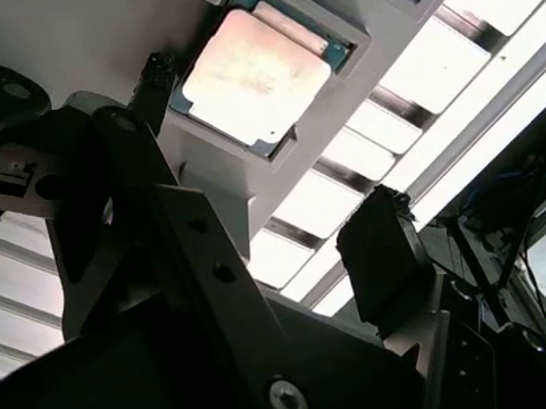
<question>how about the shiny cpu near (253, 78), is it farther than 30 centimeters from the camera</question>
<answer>No</answer>
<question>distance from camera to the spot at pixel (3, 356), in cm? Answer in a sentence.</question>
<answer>Seen from the camera, the spot at pixel (3, 356) lies at a depth of 30.3 centimeters.</answer>
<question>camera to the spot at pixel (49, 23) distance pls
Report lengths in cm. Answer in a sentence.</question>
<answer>Seen from the camera, the spot at pixel (49, 23) lies at a depth of 18.1 centimeters.</answer>
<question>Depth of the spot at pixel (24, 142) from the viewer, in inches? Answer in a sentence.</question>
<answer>The estimated depth of the spot at pixel (24, 142) from the camera is 3.6 inches.</answer>
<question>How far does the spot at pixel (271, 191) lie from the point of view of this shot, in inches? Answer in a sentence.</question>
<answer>The estimated depth of the spot at pixel (271, 191) from the camera is 9.3 inches.</answer>
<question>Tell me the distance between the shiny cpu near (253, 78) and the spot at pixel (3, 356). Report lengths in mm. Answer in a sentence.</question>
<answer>The vector from the shiny cpu near (253, 78) to the spot at pixel (3, 356) has a length of 236 millimeters.</answer>
